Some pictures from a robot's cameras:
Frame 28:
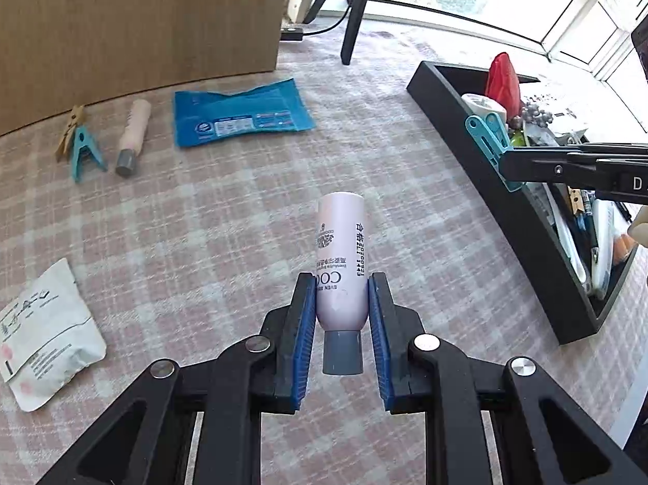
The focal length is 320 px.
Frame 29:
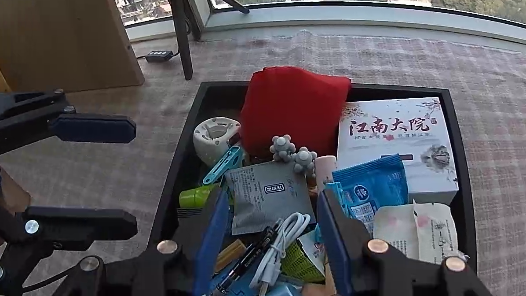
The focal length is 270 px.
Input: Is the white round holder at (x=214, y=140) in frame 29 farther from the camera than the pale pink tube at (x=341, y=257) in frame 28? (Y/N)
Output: Y
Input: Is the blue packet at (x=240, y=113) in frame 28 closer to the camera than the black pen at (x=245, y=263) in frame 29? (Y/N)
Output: N
